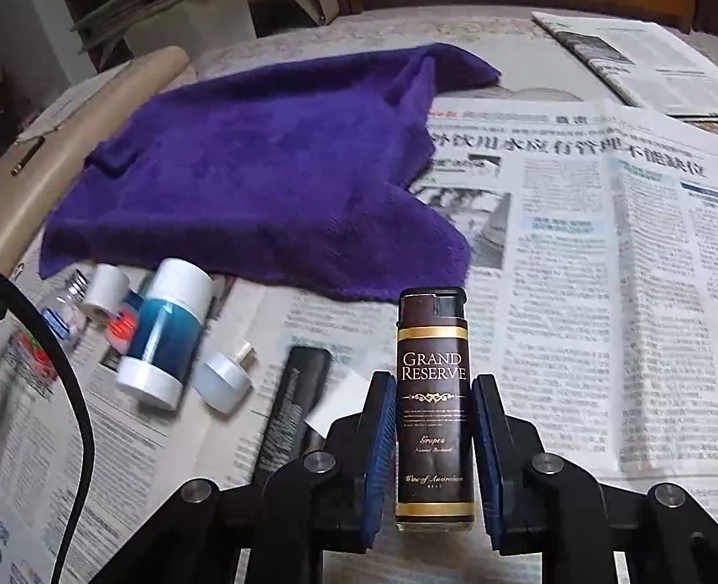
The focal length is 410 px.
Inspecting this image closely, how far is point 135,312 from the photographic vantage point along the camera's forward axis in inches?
8.60

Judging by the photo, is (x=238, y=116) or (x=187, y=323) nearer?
(x=187, y=323)

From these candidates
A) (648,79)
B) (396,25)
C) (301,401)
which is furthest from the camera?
(396,25)

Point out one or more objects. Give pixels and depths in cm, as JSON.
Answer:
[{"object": "black bar", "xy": [291, 414], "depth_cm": 16.9}, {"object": "folded newspaper", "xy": [643, 64], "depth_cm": 29.1}, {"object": "blue-and-white tube", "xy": [166, 331], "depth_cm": 19.0}]

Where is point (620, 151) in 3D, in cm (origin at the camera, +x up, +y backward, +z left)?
(9.4, -21.4, -16.8)

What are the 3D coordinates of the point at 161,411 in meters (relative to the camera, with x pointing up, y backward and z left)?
(-0.064, -0.198, 0.111)

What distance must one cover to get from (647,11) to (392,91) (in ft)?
6.459

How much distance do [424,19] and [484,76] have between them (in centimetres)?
23.2

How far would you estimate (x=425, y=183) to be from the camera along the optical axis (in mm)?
246

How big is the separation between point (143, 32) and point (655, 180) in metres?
1.816

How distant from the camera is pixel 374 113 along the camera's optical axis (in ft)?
0.990

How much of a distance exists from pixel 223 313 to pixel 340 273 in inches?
3.03

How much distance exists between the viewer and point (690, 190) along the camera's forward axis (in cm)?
19.1

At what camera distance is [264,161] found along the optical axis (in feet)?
0.976

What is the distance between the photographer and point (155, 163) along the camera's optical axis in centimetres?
35.7

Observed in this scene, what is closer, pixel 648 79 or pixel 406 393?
pixel 406 393

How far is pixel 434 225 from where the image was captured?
19.5 centimetres

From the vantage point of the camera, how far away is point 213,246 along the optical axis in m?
0.225
